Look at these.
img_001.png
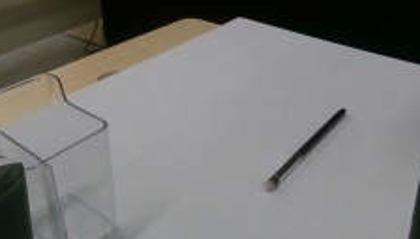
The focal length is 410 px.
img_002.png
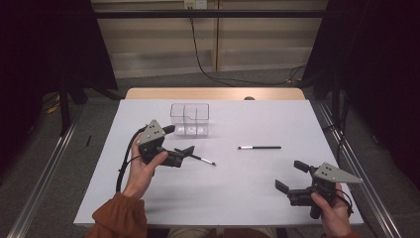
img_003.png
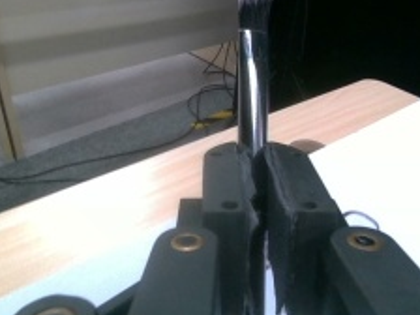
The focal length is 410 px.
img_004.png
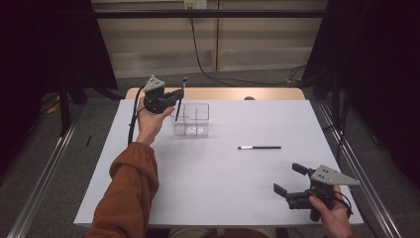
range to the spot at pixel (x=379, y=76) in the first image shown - 50 cm
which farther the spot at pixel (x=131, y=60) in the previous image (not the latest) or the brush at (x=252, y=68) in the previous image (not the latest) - the spot at pixel (x=131, y=60) in the previous image (not the latest)
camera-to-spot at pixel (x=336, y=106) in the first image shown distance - 44 cm
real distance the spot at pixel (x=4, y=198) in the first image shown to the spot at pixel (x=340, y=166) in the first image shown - 32 cm
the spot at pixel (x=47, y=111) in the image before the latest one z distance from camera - 154 cm
